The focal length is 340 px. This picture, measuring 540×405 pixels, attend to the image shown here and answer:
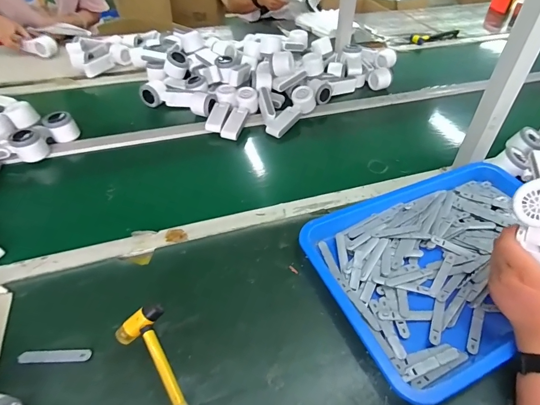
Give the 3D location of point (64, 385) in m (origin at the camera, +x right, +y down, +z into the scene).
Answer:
(-0.269, 0.241, 0.450)

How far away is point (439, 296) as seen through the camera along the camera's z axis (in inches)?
19.97

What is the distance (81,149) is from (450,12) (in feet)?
5.701

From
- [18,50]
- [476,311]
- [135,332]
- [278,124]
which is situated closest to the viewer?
[135,332]

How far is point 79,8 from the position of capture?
58.12 inches

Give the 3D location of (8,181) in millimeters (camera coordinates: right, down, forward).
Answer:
(-569, -42, 789)

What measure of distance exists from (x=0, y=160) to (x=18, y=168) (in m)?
0.040

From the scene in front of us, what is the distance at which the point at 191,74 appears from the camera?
103.2cm

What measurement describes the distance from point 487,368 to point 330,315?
218 mm

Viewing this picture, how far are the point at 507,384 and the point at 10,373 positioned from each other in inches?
26.03

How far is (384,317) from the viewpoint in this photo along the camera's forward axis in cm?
48.5

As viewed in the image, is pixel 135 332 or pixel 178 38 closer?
pixel 135 332

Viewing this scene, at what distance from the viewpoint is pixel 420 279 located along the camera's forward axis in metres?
0.527

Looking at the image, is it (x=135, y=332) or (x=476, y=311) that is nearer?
(x=135, y=332)

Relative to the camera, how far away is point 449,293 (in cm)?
50.9

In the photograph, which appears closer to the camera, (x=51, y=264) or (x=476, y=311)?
(x=476, y=311)

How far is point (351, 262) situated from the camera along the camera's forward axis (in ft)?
1.818

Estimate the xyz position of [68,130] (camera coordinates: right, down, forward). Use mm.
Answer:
(-473, -168, 849)

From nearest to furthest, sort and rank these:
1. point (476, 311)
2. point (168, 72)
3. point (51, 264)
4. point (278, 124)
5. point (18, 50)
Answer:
point (476, 311) → point (51, 264) → point (278, 124) → point (168, 72) → point (18, 50)

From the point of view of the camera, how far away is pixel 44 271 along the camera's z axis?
574 millimetres

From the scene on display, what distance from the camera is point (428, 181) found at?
26.33 inches

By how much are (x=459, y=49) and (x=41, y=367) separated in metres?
1.624

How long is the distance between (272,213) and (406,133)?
2.569ft
